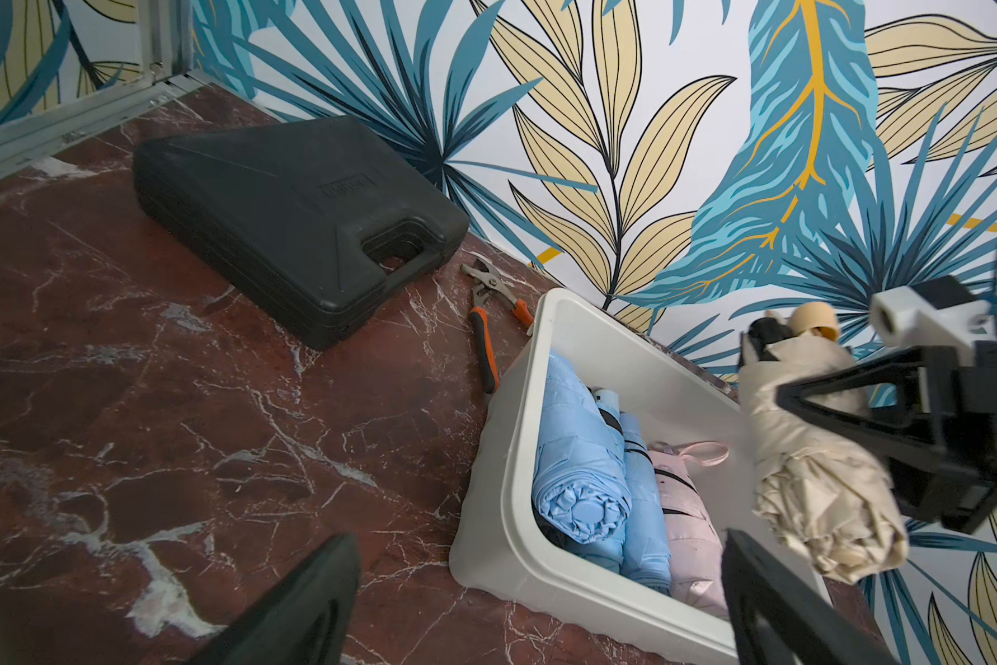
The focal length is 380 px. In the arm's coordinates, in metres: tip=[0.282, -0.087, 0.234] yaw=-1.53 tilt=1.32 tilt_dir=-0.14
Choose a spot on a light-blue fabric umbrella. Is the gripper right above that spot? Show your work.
Light-blue fabric umbrella: pixel (579, 479)
Where the gripper would land: (315, 658)
Gap right in the image ≈ 0.089 m
Gap up in the image ≈ 0.071 m
Image right, in the arm's axes = (cos(yaw), sin(yaw)) = (cos(-1.53), sin(-1.53)) = (0.041, -0.999)
Image up, in the arm's axes = (-sin(yaw), cos(yaw)) = (0.999, 0.041)
Move = gap right * image right + gap up * image up = 0.089 * (0.041, -0.999) + 0.071 * (0.999, 0.041) = (0.075, -0.086) m
Target = tip + move = (0.282, -0.087) + (0.075, -0.086) = (0.357, -0.173) m
Distance to move = sqrt(0.075^2 + (-0.086)^2) = 0.114 m
Lined up (within 0.02 m)? 0.114 >= 0.02, so no
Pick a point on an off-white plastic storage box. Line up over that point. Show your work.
Off-white plastic storage box: pixel (494, 561)
Where the gripper would land: (315, 658)
Gap right in the image ≈ 0.064 m
Gap up in the image ≈ 0.038 m
Image right, in the arm's axes = (cos(yaw), sin(yaw)) = (cos(-1.53), sin(-1.53)) = (0.041, -0.999)
Image up, in the arm's axes = (-sin(yaw), cos(yaw)) = (0.999, 0.041)
Move = gap right * image right + gap up * image up = 0.064 * (0.041, -0.999) + 0.038 * (0.999, 0.041) = (0.041, -0.062) m
Target = tip + move = (0.282, -0.087) + (0.041, -0.062) = (0.323, -0.149) m
Distance to move = sqrt(0.041^2 + (-0.062)^2) = 0.074 m
Lined up before the move (within 0.02 m)? 0.074 >= 0.02, so no
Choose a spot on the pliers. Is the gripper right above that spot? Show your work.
Pliers: pixel (483, 274)
Where the gripper would land: (315, 658)
Gap right in the image ≈ 0.059 m
Gap up in the image ≈ 0.381 m
Image right, in the arm's axes = (cos(yaw), sin(yaw)) = (cos(-1.53), sin(-1.53)) = (0.041, -0.999)
Image up, in the arm's axes = (-sin(yaw), cos(yaw)) = (0.999, 0.041)
Move = gap right * image right + gap up * image up = 0.059 * (0.041, -0.999) + 0.381 * (0.999, 0.041) = (0.383, -0.043) m
Target = tip + move = (0.282, -0.087) + (0.383, -0.043) = (0.665, -0.130) m
Distance to move = sqrt(0.383^2 + (-0.043)^2) = 0.385 m
Lined up (within 0.02 m)? 0.385 >= 0.02, so no
